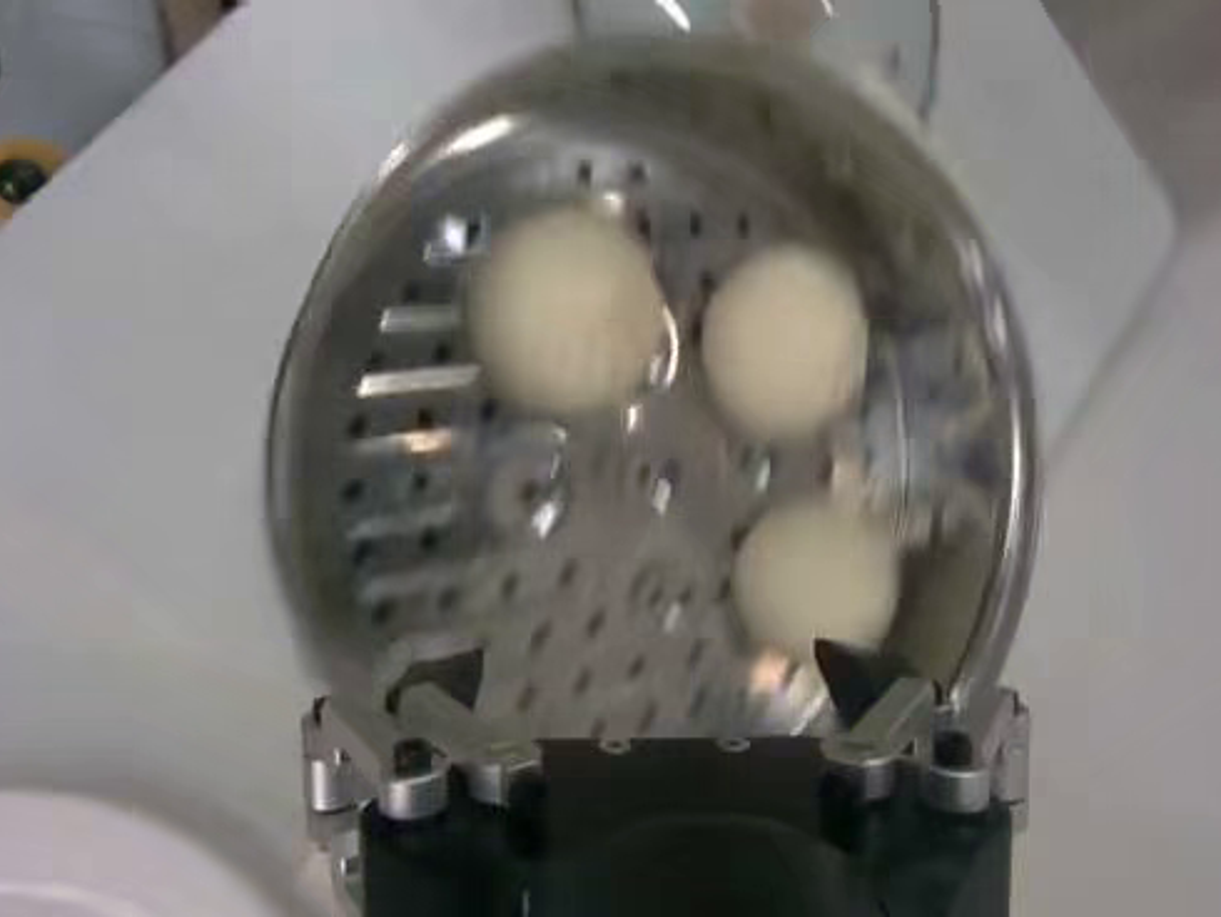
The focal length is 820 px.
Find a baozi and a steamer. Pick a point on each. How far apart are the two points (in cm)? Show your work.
Baozi: at (574, 305), depth: about 29.1 cm
Steamer: at (325, 477), depth: about 29.5 cm
Difference across the image: about 10.9 cm
Depth difference = 29.5 - 29.1 = 0.4 cm
Total distance = sqrt(difference across the image^2 + depth difference^2) = sqrt(10.9^2 + 0.4^2) = 10.9 cm
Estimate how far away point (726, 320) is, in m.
0.34
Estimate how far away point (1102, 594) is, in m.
0.56
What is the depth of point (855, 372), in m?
0.34
